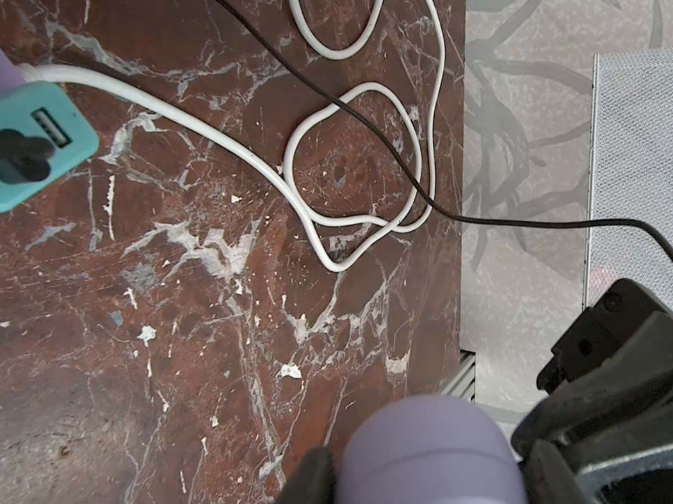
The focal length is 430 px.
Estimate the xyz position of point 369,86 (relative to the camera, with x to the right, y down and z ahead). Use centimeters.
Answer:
(3.5, -15.6, 42.7)

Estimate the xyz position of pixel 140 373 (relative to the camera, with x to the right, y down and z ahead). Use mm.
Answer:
(-106, 64, 281)

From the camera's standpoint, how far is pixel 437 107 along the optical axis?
0.573 metres

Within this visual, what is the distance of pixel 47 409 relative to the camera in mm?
247

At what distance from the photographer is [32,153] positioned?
141 mm

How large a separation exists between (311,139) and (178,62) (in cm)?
12.4

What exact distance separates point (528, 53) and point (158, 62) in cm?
60.0

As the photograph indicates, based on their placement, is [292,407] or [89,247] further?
[292,407]

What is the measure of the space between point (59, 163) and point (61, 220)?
8.8cm

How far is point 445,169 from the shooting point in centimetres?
61.6

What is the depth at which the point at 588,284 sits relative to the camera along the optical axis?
54.6 cm

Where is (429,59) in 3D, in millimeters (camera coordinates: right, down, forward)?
(124, -239, 543)

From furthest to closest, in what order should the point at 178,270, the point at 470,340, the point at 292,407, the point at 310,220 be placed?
the point at 470,340, the point at 292,407, the point at 310,220, the point at 178,270

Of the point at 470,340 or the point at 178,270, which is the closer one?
the point at 178,270

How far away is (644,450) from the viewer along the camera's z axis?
95mm

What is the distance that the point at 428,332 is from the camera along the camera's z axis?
604 millimetres

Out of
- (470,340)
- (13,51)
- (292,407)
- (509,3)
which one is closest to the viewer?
(13,51)

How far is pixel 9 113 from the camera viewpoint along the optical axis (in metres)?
0.155

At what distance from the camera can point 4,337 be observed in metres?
0.231

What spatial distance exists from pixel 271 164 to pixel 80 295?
146 millimetres

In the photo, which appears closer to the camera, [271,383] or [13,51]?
[13,51]

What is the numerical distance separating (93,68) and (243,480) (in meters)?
0.274

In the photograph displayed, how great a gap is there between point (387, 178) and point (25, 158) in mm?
374
